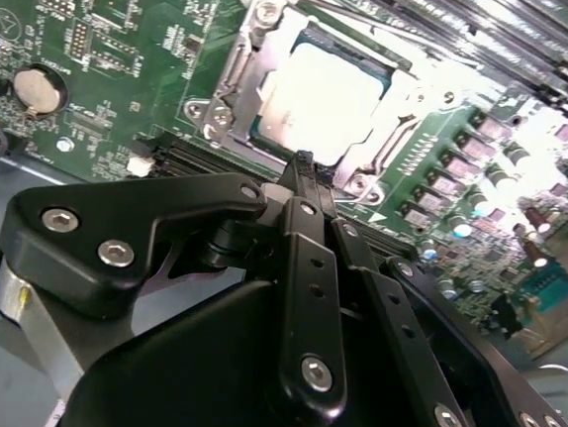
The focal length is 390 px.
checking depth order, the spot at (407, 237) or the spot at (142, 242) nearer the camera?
spot at (142, 242)

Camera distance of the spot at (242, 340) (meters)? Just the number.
0.072

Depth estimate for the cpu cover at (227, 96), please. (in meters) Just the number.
0.165

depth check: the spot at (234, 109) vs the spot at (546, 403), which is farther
spot at (234, 109)

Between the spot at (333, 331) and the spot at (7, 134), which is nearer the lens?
spot at (333, 331)

